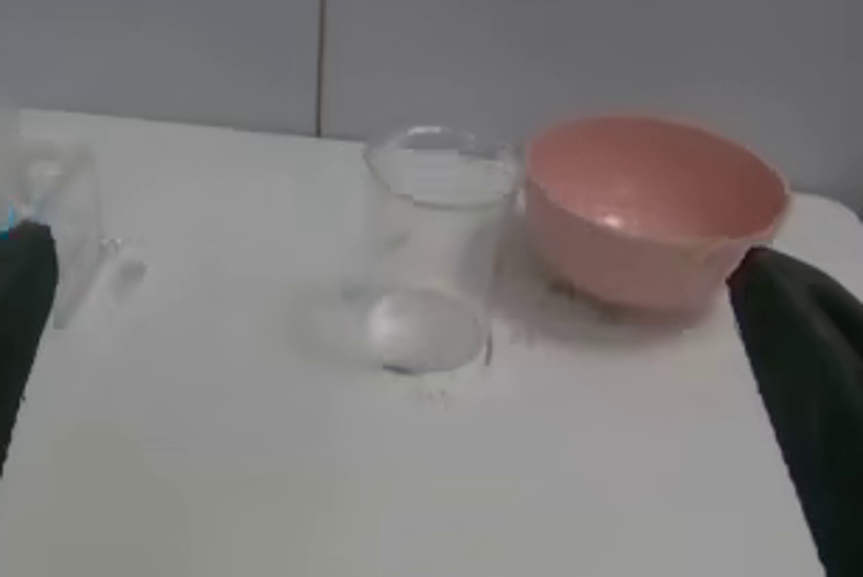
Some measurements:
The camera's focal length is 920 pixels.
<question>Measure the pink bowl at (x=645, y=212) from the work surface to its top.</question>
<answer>0.073m.</answer>
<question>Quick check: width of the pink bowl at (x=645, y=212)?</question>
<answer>0.146m.</answer>
